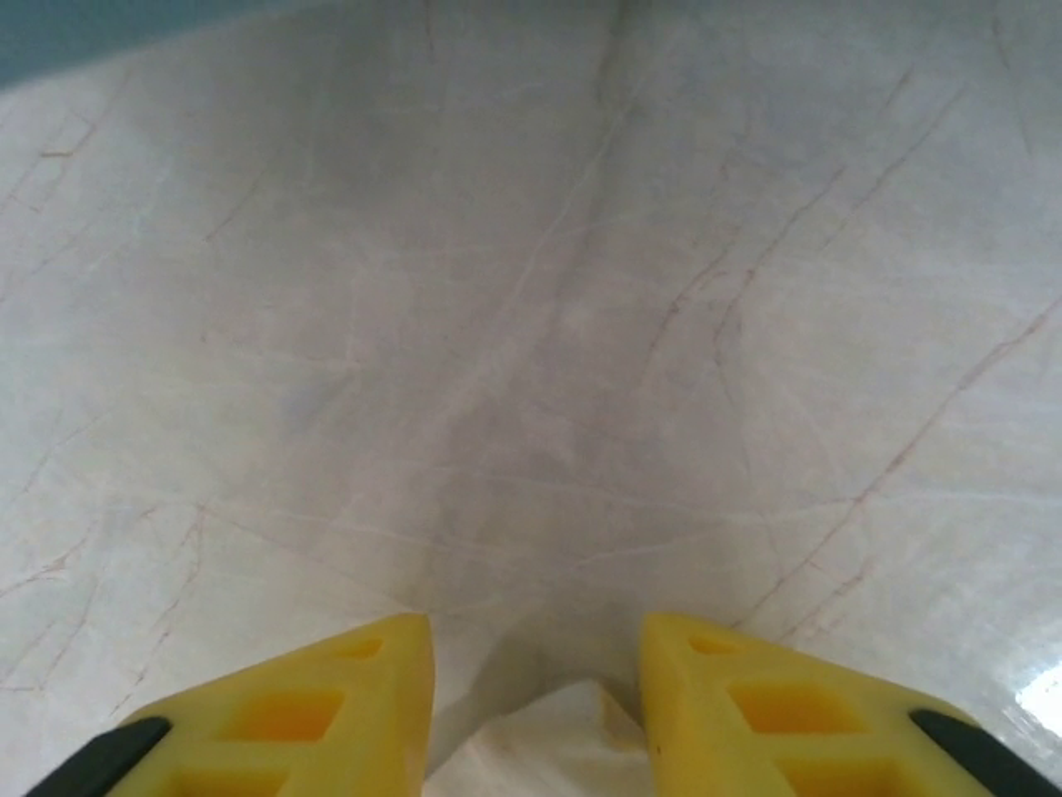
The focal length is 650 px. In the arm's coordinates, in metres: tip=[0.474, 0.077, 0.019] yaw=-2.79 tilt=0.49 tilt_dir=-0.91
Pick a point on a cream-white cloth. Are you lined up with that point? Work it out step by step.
Cream-white cloth: pixel (555, 754)
Where the gripper would land: (537, 636)
Error right in the picture ≈ 0.002 m
Error up in the picture ≈ -0.018 m
Picture right, in the arm's axes = (cos(yaw), sin(yaw)) = (cos(-2.79), sin(-2.79)) = (-0.939, -0.344)
Picture up, in the arm's axes = (-sin(yaw), cos(yaw)) = (0.344, -0.939)
Move = error right × picture right + error up × picture up = 0.002 × (-0.939, -0.344) + (-0.018) × (0.344, -0.939) = (-0.008, 0.016) m
New position = tip + move = (0.474, 0.077) + (-0.008, 0.016) = (0.466, 0.093) m
Distance to move = √((-0.008)² + 0.016²) = 0.018 m
Lined up (within 0.02 m)? 0.018 < 0.02, so yes
